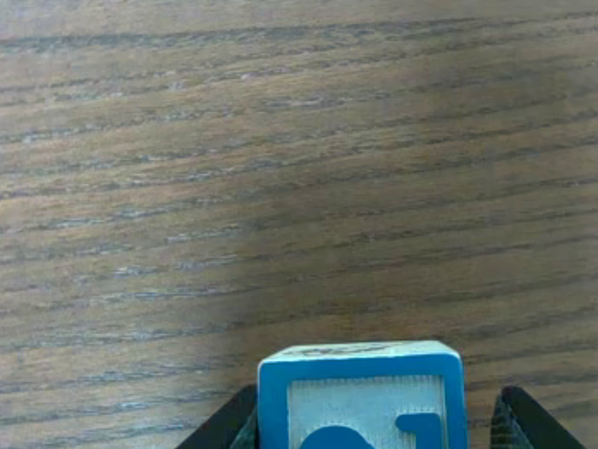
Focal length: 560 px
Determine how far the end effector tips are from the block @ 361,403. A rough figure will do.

Around 2cm

